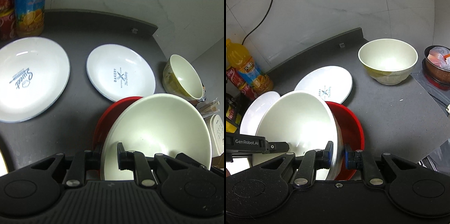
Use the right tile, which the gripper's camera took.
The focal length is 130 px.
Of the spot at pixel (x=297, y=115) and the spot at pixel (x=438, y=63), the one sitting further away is the spot at pixel (x=438, y=63).
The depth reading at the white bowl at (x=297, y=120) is 190 mm.
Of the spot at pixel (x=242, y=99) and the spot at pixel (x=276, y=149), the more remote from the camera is the spot at pixel (x=242, y=99).
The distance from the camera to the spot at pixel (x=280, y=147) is 167 mm.
